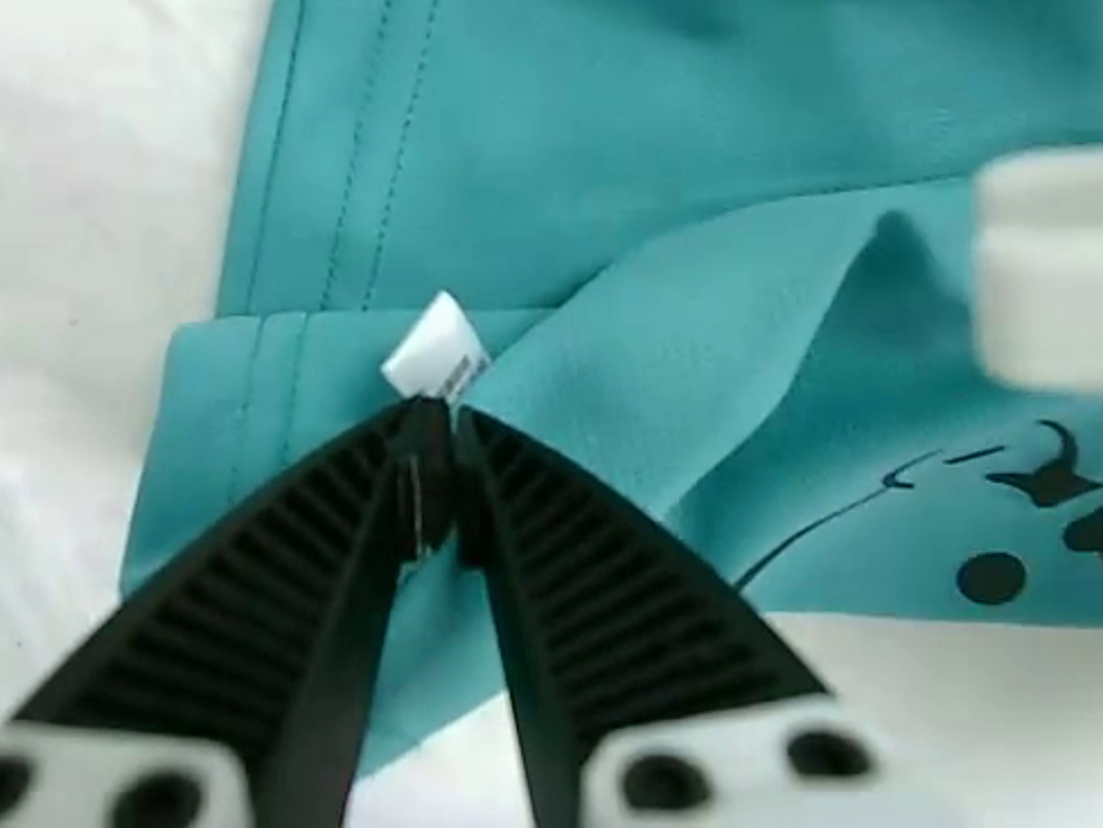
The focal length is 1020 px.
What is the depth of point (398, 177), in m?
0.166
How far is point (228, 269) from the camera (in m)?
0.174
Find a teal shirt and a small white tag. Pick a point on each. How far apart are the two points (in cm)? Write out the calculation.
Teal shirt: at (662, 37), depth ≈ 15.7 cm
Small white tag: at (440, 355), depth ≈ 16.8 cm
Gap across the image ≈ 6.1 cm
Depth gap = 16.8 - 15.7 = 1.1 cm
Straight-line distance = √(gap across the image² + depth gap²) = √(6.1² + 1.1²) = 6.2 cm
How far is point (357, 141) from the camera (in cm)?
16.5
